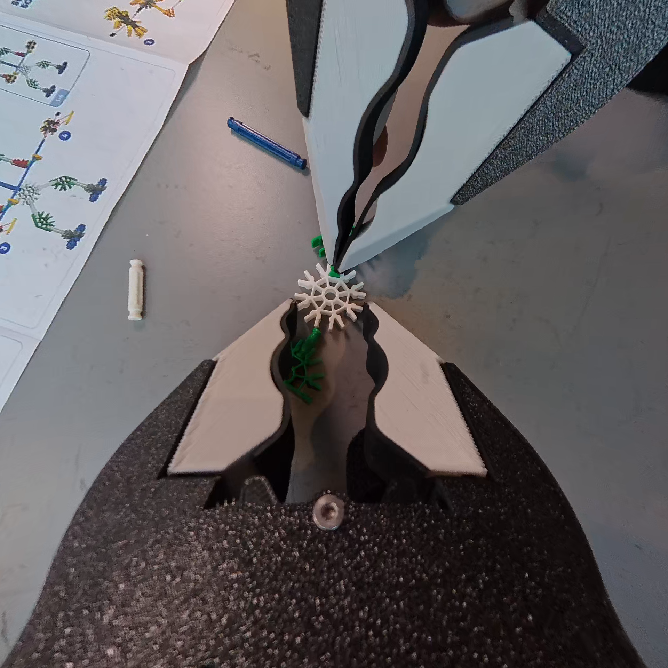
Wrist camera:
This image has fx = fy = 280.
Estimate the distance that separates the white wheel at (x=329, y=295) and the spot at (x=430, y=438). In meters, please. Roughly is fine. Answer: 0.10 m
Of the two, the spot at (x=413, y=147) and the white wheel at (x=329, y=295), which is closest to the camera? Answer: The spot at (x=413, y=147)
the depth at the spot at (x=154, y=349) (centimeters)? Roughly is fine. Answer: 15 cm
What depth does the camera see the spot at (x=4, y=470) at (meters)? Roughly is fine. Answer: 0.13 m
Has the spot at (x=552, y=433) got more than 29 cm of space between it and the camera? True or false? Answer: False
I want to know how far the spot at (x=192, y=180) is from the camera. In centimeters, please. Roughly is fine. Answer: 17 cm
